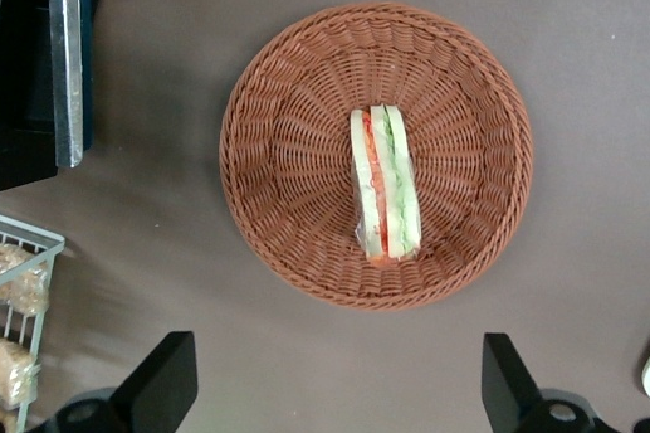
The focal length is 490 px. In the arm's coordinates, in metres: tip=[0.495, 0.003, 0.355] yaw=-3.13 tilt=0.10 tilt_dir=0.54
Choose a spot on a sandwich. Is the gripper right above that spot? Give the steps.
Sandwich: at (389, 232)
Spot straight below the gripper: (391, 175)
Error right in the picture ≈ 0.000 m
Error up in the picture ≈ -0.042 m
Picture right, in the arm's axes = (cos(yaw), sin(yaw)) = (cos(-3.13), sin(-3.13)) = (-1.000, -0.012)
Picture up, in the arm's axes = (-sin(yaw), cos(yaw)) = (0.012, -1.000)
Move = error right * picture right + error up * picture up = 0.000 * (-1.000, -0.012) + (-0.042) * (0.012, -1.000) = (-0.001, 0.042) m
Target = tip + move = (0.495, 0.003) + (-0.001, 0.042) = (0.494, 0.045) m
Distance to move = sqrt((-0.001)^2 + 0.042^2) = 0.042 m
Lined up (within 0.02 m)? 0.042 >= 0.02, so no
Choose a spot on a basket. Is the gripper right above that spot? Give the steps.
Basket: at (348, 57)
Spot straight below the gripper: (391, 175)
Error right in the picture ≈ -0.045 m
Error up in the picture ≈ 0.104 m
Picture right, in the arm's axes = (cos(yaw), sin(yaw)) = (cos(-3.13), sin(-3.13)) = (-1.000, -0.012)
Picture up, in the arm's axes = (-sin(yaw), cos(yaw)) = (0.012, -1.000)
Move = error right * picture right + error up * picture up = -0.045 * (-1.000, -0.012) + 0.104 * (0.012, -1.000) = (0.046, -0.103) m
Target = tip + move = (0.495, 0.003) + (0.046, -0.103) = (0.541, -0.100) m
Distance to move = sqrt(0.046^2 + (-0.103)^2) = 0.113 m
Lined up (within 0.02 m)? 0.113 >= 0.02, so no
